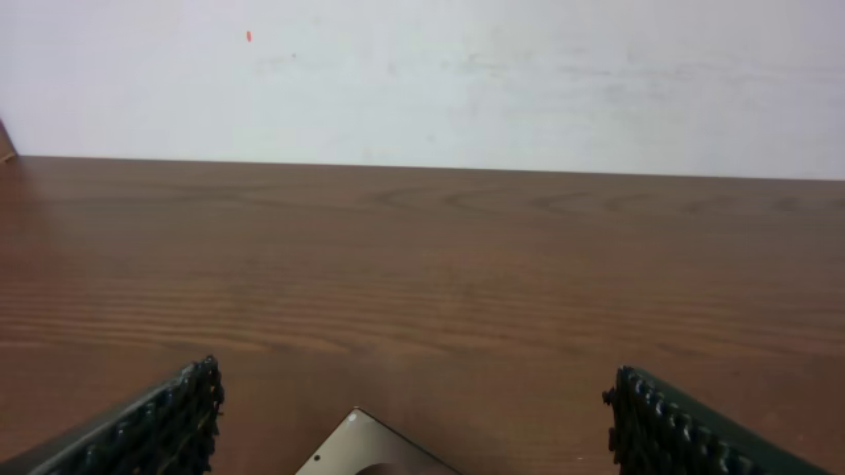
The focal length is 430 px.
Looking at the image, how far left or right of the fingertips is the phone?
Left by 3.5 cm
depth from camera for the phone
~24.6 cm
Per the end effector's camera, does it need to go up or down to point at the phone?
Down
